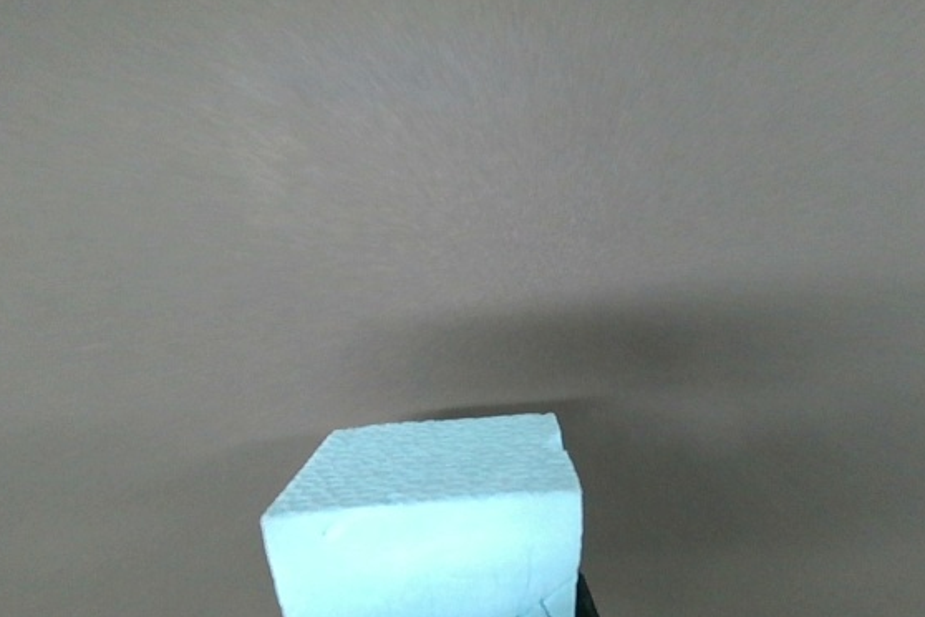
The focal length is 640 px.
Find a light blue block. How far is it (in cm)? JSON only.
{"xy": [425, 539], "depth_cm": 11.9}
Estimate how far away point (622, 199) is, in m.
0.203
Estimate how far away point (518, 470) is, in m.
0.131
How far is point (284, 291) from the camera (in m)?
0.210
